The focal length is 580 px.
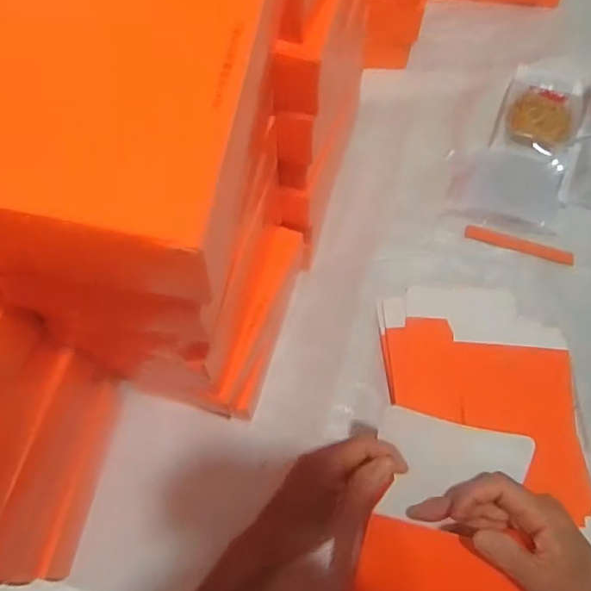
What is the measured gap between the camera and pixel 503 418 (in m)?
0.522

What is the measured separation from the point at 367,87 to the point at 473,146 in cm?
15.8

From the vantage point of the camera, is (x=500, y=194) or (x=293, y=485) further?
(x=500, y=194)

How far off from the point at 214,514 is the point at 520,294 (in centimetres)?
37.9

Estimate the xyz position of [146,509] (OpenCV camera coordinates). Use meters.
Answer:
(-0.133, 0.193, 0.509)

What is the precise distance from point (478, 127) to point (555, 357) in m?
0.299

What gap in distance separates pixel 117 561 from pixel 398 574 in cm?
25.5

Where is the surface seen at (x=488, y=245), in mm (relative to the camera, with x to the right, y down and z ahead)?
(211, -53, 624)

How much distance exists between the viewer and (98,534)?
1.661 feet

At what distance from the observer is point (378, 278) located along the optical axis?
2.026 ft

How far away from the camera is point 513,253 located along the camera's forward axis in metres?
0.617

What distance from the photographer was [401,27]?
2.270ft

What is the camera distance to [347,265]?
629 millimetres

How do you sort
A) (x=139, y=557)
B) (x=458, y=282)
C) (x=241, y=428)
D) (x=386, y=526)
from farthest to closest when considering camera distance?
(x=458, y=282), (x=241, y=428), (x=139, y=557), (x=386, y=526)

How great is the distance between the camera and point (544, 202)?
646 millimetres

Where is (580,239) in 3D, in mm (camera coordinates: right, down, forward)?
(311, -60, 622)

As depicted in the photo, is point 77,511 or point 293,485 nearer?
point 293,485

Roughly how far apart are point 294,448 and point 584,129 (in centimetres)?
49.8

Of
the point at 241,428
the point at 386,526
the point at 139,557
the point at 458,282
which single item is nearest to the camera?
the point at 386,526

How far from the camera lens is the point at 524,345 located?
0.558 meters

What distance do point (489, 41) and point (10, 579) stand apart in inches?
31.43

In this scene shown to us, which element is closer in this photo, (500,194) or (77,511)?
(77,511)

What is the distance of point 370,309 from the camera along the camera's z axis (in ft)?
1.980
